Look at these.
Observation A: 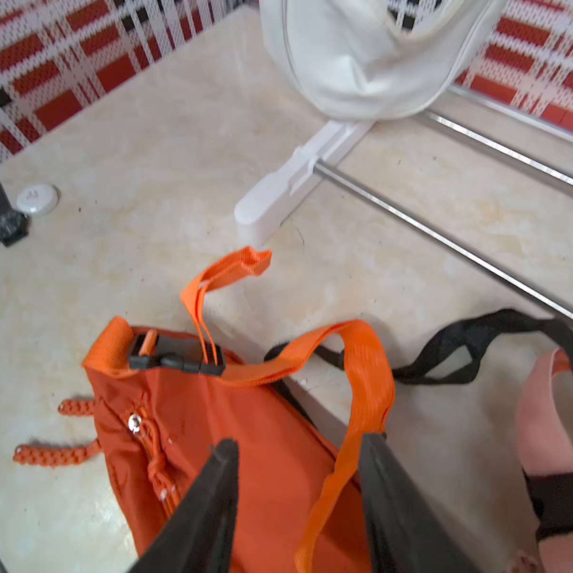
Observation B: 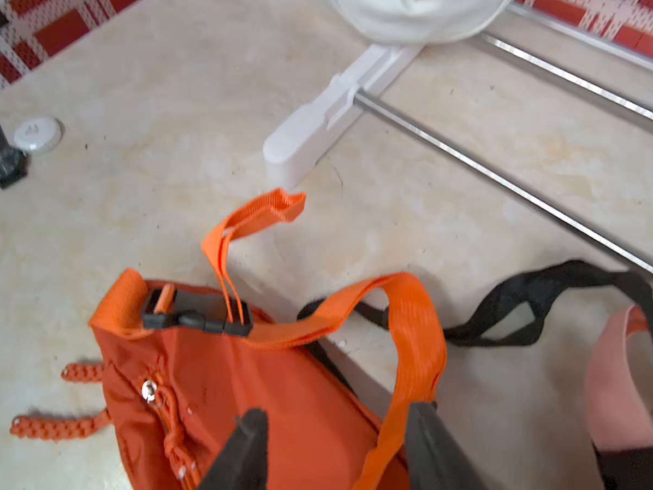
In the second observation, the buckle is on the right.
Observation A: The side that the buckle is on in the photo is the right.
